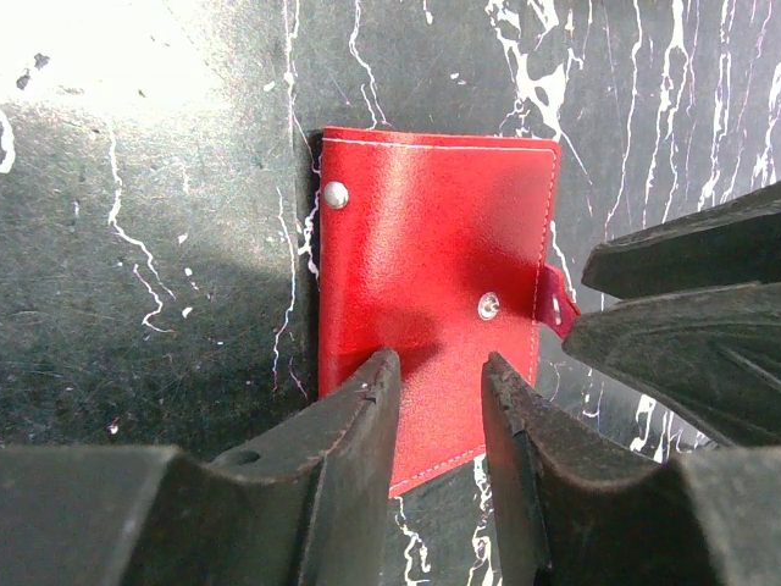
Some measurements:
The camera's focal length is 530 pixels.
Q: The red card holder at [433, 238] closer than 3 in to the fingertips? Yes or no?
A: Yes
